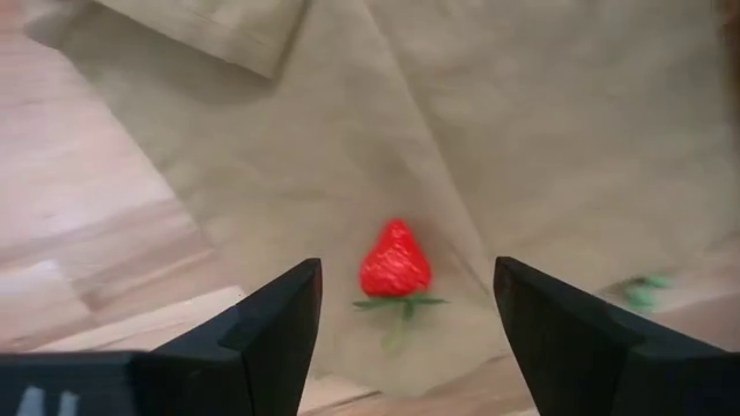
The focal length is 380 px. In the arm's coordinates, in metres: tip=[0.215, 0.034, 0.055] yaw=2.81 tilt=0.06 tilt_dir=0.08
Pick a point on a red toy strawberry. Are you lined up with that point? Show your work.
Red toy strawberry: pixel (394, 269)
Where the gripper would land: (409, 198)
Gap right in the picture ≈ -0.006 m
Gap up in the picture ≈ -0.025 m
Picture right, in the arm's axes = (cos(yaw), sin(yaw)) = (cos(2.81), sin(2.81)) = (-0.946, 0.326)
Picture up, in the arm's axes = (-sin(yaw), cos(yaw)) = (-0.326, -0.946)
Move = gap right · picture right + gap up · picture up = -0.006 · (-0.946, 0.326) + (-0.025) · (-0.326, -0.946) = (0.014, 0.022) m
New position = tip + move = (0.215, 0.034) + (0.014, 0.022) = (0.229, 0.056) m
Distance to move = √(0.014² + 0.022²) = 0.026 m
Lined up (within 0.02 m)? 0.026 ≥ 0.02, so no
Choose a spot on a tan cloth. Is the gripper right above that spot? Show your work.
Tan cloth: pixel (512, 121)
Where the gripper would land: (409, 198)
Gap right in the picture ≈ 0.043 m
Gap up in the picture ≈ 0.033 m
Picture right, in the arm's axes = (cos(yaw), sin(yaw)) = (cos(2.81), sin(2.81)) = (-0.946, 0.326)
Picture up, in the arm's axes = (-sin(yaw), cos(yaw)) = (-0.326, -0.946)
Move = gap right · picture right + gap up · picture up = 0.043 · (-0.946, 0.326) + 0.033 · (-0.326, -0.946) = (-0.051, -0.017) m
New position = tip + move = (0.215, 0.034) + (-0.051, -0.017) = (0.164, 0.017) m
Distance to move = √((-0.051)² + (-0.017)²) = 0.054 m
Lined up (within 0.02 m)? 0.054 ≥ 0.02, so no
